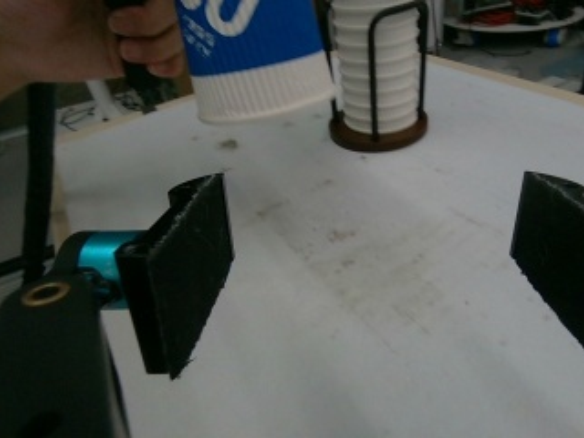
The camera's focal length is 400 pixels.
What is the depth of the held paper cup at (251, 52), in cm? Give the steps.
Actual span ≈ 6.6 cm
Endpoints: (190, 65), (322, 38)
Span in the image = √((322 - 190)² + (65 - 38)²) = 135 px
Depth = focal length · actual span / span in the image = 400 · 6.6 / 135 = 19.6 cm
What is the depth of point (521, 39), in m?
2.716
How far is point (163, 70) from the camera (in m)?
0.265
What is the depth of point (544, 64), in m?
2.299
